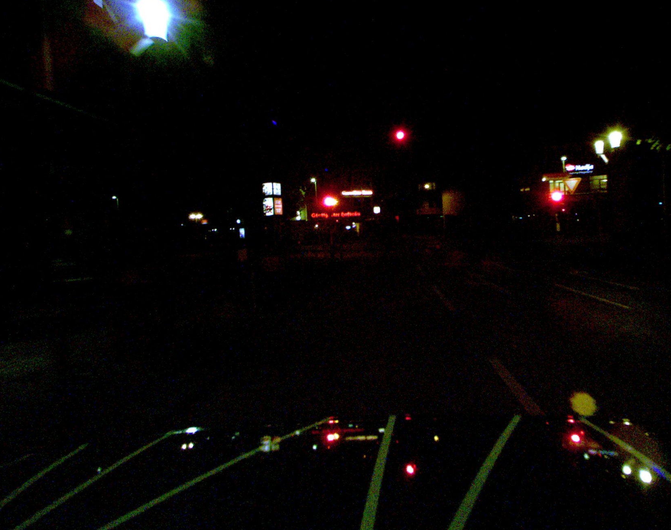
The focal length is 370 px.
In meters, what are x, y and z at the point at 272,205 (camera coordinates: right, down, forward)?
(-4.32, -4.29, 26.96)

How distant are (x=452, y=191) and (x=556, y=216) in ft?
55.3

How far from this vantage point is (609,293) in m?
7.70

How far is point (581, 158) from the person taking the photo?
3597 cm

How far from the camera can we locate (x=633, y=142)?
33.4 meters

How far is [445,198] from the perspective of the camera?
5869cm

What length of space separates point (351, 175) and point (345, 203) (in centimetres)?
419

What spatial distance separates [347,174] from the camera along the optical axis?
53300 mm

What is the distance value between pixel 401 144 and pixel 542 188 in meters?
28.5

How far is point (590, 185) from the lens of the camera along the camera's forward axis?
35.8m

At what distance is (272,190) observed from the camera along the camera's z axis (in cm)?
2687

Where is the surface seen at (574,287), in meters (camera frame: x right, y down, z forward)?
(6.13, 0.61, 8.79)

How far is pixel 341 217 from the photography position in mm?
53549

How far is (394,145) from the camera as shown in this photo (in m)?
17.8

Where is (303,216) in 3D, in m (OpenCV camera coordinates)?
(-4.41, -7.04, 53.35)
